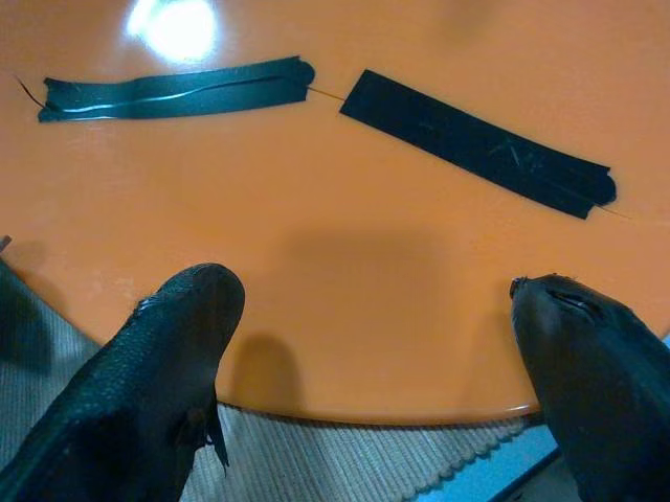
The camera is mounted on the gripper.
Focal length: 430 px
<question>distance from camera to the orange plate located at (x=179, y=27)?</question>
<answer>The orange plate located at (x=179, y=27) sits about 18.7 centimeters away.</answer>
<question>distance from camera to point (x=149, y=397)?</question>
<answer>Point (x=149, y=397) sits about 6.1 centimeters away.</answer>
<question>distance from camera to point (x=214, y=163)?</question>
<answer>Point (x=214, y=163) sits about 14.7 centimeters away.</answer>
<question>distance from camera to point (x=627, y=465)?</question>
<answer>Point (x=627, y=465) sits about 6.2 centimeters away.</answer>
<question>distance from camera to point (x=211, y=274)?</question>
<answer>Point (x=211, y=274) sits about 9.0 centimeters away.</answer>
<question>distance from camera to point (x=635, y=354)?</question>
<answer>Point (x=635, y=354) sits about 6.4 centimeters away.</answer>
